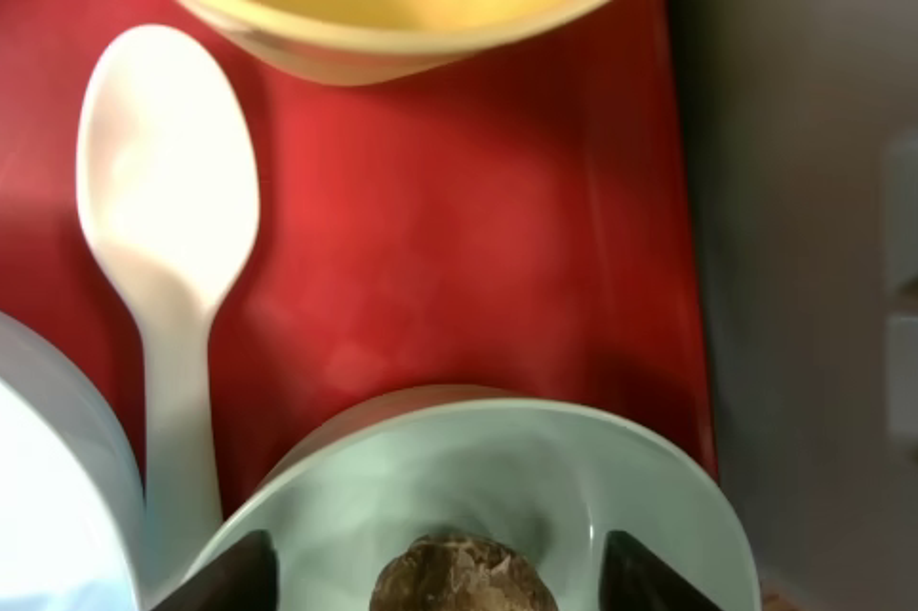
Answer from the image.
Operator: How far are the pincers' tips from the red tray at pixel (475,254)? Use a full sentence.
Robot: From the fingertips, the distance to the red tray at pixel (475,254) comes to 7.3 cm.
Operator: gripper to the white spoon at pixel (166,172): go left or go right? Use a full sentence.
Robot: Relative to the end effector, the white spoon at pixel (166,172) falls on the left.
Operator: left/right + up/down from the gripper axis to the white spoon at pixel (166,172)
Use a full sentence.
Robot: Move the gripper 5.2 cm to the left and 5.0 cm up.
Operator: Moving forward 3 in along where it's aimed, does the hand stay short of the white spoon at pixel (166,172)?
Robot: nope
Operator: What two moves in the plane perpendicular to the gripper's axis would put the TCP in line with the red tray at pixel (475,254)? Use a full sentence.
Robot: Move the gripper 0.8 cm to the right and 2.8 cm up.
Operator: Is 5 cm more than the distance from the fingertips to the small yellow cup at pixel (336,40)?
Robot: nope
